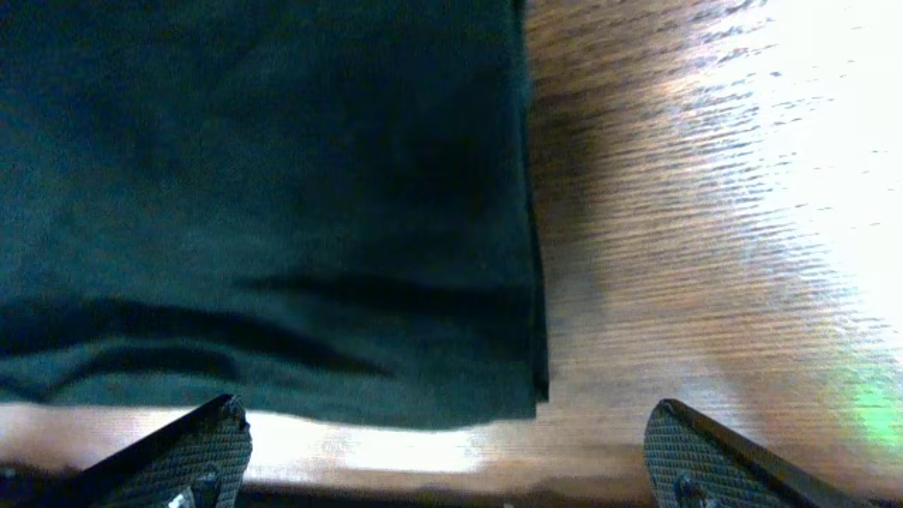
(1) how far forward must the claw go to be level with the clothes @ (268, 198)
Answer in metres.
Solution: 0.021
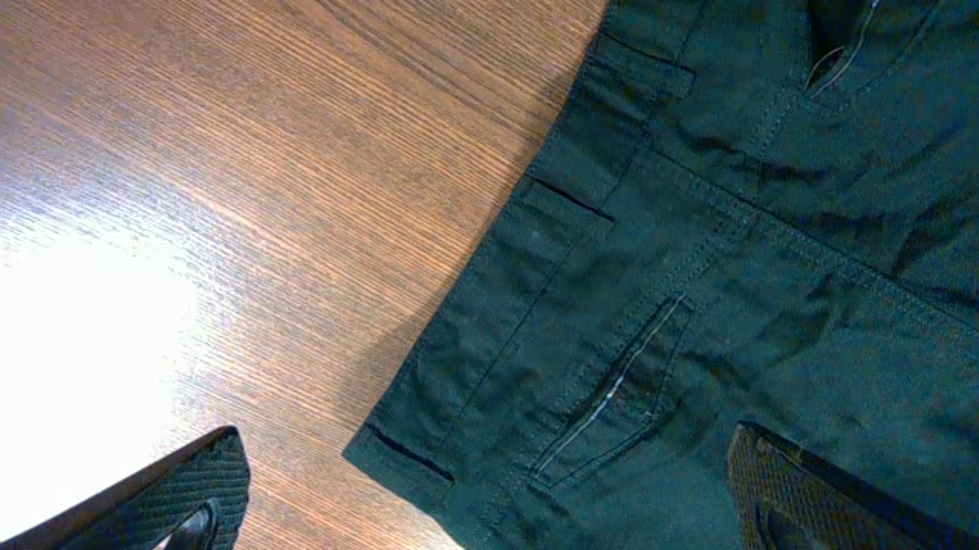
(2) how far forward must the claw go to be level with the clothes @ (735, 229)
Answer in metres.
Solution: 0.176
